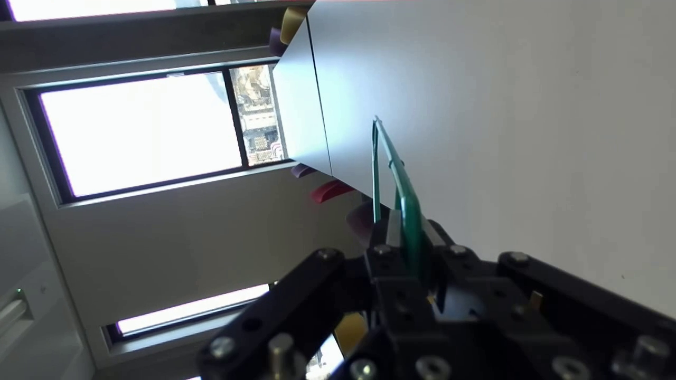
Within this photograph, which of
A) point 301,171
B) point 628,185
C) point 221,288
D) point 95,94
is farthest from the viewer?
point 221,288

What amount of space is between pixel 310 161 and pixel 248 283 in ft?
6.715

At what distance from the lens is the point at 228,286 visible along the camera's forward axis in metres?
3.711

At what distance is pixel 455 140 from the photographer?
71.9 cm

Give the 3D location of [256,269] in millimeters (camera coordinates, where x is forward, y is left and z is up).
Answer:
(3756, 786, -836)

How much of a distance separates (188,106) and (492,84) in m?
3.350

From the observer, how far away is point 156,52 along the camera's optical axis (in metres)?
3.132

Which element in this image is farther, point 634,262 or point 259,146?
point 259,146

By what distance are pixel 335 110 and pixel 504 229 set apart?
98.5 cm

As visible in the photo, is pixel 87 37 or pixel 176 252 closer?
pixel 87 37

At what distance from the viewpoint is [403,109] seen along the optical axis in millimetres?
910

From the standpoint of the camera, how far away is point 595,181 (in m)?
0.451

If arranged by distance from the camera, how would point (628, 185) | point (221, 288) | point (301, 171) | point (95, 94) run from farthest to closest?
point (221, 288)
point (95, 94)
point (301, 171)
point (628, 185)

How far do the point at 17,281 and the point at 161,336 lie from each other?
1998 mm

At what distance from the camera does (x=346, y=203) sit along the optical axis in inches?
151.81

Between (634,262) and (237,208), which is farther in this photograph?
(237,208)

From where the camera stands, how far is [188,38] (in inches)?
121.67

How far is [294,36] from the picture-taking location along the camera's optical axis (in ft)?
6.667

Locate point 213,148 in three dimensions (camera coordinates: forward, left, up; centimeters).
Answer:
(359.3, 118.2, 41.3)

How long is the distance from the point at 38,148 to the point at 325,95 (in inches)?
113.06

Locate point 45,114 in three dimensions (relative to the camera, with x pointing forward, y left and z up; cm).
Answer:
(314.8, 250.1, 65.6)

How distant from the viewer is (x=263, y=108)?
11.946ft

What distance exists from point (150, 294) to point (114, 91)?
1.936 metres
